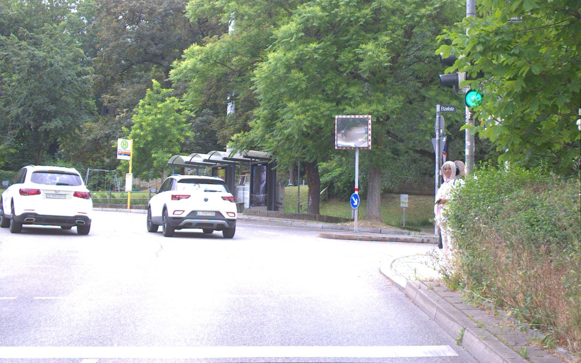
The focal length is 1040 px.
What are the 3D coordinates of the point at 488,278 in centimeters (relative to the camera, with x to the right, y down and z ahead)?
(200, 100, 1040)

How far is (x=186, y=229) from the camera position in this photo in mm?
24997

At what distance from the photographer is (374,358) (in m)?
8.32

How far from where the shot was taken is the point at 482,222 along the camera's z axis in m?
10.7

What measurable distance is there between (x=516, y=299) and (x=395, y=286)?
4749 millimetres

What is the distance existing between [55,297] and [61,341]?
3.03m

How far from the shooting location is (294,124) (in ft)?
111

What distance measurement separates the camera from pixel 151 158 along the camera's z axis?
57.4 metres

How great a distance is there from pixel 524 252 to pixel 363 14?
24244 millimetres

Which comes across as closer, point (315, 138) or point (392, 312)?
point (392, 312)

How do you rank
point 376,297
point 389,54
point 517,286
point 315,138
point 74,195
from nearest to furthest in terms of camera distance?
point 517,286, point 376,297, point 74,195, point 389,54, point 315,138

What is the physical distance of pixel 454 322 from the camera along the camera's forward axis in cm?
943

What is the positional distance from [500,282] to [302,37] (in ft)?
80.2

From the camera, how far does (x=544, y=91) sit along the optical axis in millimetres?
10600

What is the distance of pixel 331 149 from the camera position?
122ft

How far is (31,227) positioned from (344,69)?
16.5 m

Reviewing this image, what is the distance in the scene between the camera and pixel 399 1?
1269 inches

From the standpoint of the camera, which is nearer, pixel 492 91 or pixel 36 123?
pixel 492 91

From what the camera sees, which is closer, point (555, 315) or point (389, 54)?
point (555, 315)

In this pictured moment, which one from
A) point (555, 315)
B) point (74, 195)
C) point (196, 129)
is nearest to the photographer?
point (555, 315)

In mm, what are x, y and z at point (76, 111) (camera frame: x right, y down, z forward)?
(-11979, -3723, 58563)

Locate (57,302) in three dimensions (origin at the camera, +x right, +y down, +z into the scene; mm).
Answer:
(-2556, 1371, 11472)

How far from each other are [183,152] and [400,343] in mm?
49352
